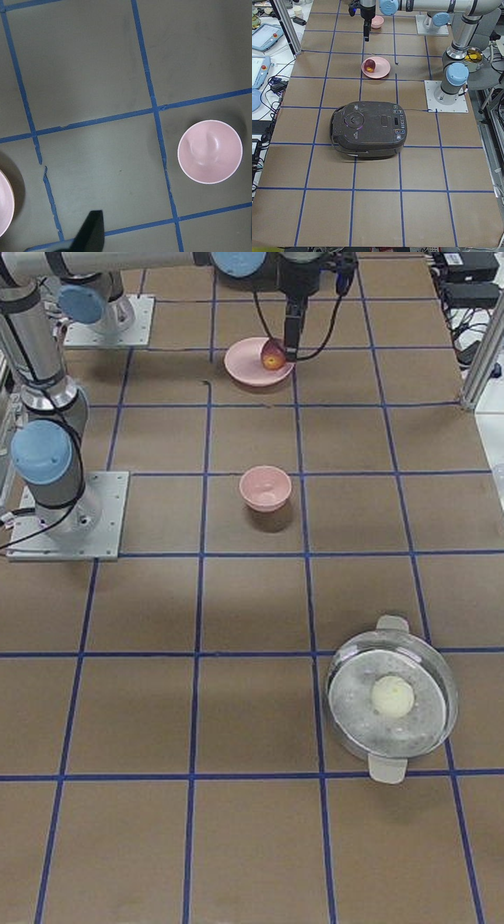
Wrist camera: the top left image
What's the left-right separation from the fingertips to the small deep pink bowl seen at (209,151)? 8.9 centimeters to the right or so.
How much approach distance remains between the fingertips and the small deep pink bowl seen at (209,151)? 33.1 centimeters or so.
